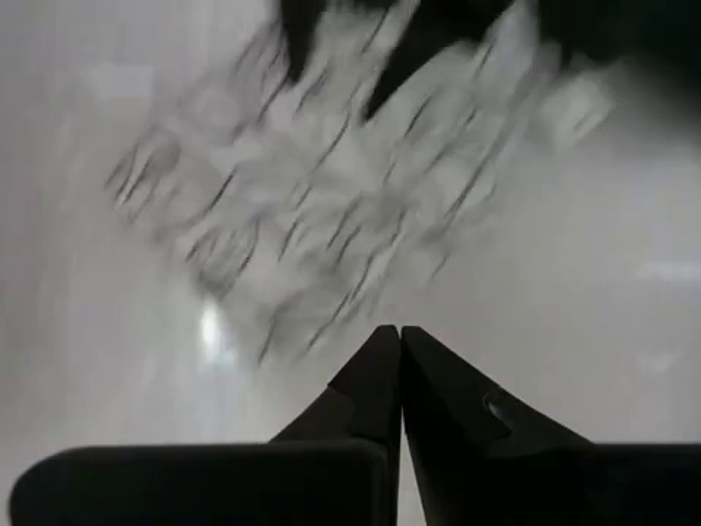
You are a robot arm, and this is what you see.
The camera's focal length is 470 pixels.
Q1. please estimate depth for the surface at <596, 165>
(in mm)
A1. About 332 millimetres

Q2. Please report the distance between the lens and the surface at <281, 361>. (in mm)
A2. About 298 millimetres

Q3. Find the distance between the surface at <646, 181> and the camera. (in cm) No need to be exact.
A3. About 33 centimetres

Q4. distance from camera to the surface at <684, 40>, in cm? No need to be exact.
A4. About 28 centimetres

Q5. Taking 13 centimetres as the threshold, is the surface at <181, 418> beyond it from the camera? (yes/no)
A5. Yes

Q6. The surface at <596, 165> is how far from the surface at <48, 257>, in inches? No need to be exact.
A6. About 14 inches

